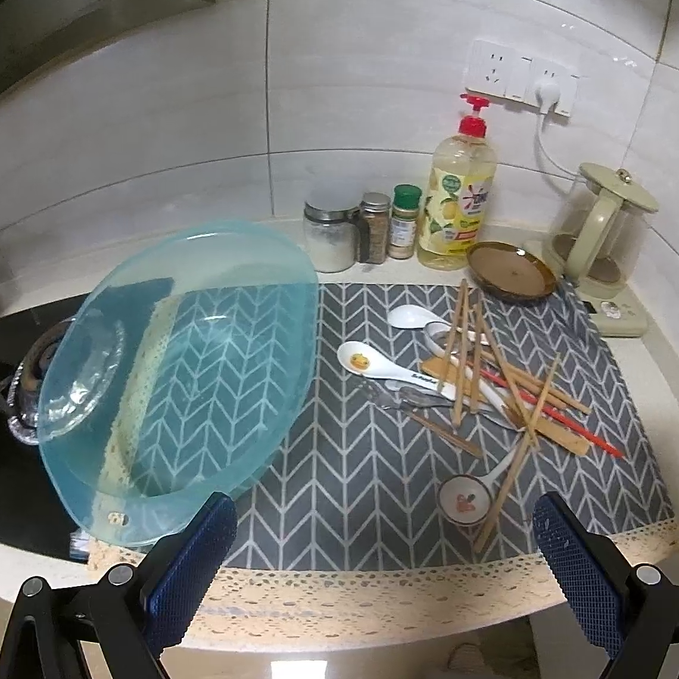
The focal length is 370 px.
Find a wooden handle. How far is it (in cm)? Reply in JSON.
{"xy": [452, 439], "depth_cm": 36.2}
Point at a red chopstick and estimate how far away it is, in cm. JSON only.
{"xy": [556, 414], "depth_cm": 38.1}
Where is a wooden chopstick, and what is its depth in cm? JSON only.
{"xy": [463, 288], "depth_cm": 48.9}
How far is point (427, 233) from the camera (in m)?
0.494
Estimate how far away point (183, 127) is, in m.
0.354
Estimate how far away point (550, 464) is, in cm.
35.5
